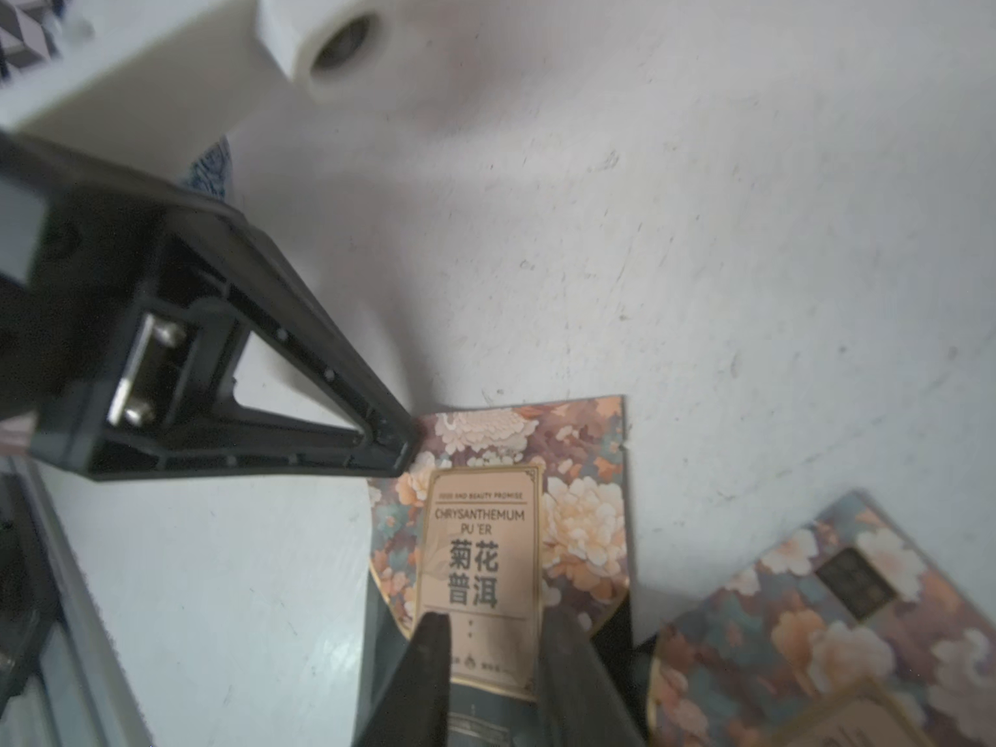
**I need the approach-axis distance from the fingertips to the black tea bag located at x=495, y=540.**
Approximately 0.8 inches

